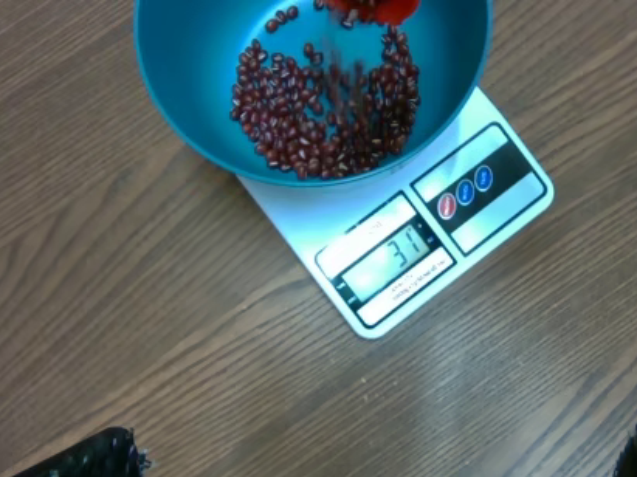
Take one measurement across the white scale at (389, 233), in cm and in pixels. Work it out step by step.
Real span ≈ 15.0 cm
Edge pixels: (304, 262), (499, 114)
Span in the image = √((499 − 304)² + (262 − 114)²) = 245 px
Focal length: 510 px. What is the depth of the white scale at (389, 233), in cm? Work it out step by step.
Distance from the camera = focal length × real span / span in the image = 510 × 15.0 / 245 = 31.2 cm
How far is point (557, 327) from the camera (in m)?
0.32
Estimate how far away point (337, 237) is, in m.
0.30
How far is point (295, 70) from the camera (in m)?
0.29
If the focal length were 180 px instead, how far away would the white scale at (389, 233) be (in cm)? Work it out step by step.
Distance from the camera = focal length × real span / span in the image = 180 × 15.0 / 245 = 11.0 cm
